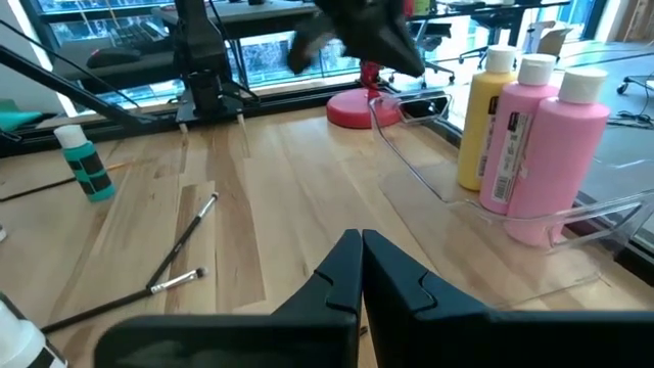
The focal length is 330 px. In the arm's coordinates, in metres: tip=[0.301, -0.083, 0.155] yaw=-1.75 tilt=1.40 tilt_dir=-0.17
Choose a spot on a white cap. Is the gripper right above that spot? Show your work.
White cap: at (585, 80)
Spot straight below the gripper: below the image
Error right in the image ≈ 0.181 m
Error up in the image ≈ 0.170 m
Image right, in the arm's axes = (cos(yaw), sin(yaw)) = (cos(-1.75), sin(-1.75)) = (-0.178, -0.984)
Image up, in the arm's axes = (-sin(yaw), cos(yaw)) = (0.984, -0.178)
Move = error right × image right + error up × image up = 0.181 × (-0.178, -0.984) + 0.170 × (0.984, -0.178) = (0.135, -0.208) m
New position = tip + move = (0.301, -0.083) + (0.135, -0.208) = (0.436, -0.291) m
Length of the move = √(0.135² + (-0.208)²) = 0.248 m
Lined up (within 0.02 m)? 0.248 ≥ 0.02, so no
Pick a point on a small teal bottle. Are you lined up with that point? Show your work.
Small teal bottle: at (78, 148)
Spot straight below the gripper: below the image
Error right in the image ≈ -0.332 m
Error up in the image ≈ 0.286 m
Image right, in the arm's axes = (cos(yaw), sin(yaw)) = (cos(-1.75), sin(-1.75)) = (-0.178, -0.984)
Image up, in the arm's axes = (-sin(yaw), cos(yaw)) = (0.984, -0.178)
Move = error right × image right + error up × image up = -0.332 × (-0.178, -0.984) + 0.286 × (0.984, -0.178) = (0.341, 0.276) m
New position = tip + move = (0.301, -0.083) + (0.341, 0.276) = (0.642, 0.193) m
Length of the move = √(0.341² + 0.276²) = 0.439 m
Lined up (within 0.02 m)? 0.439 ≥ 0.02, so no
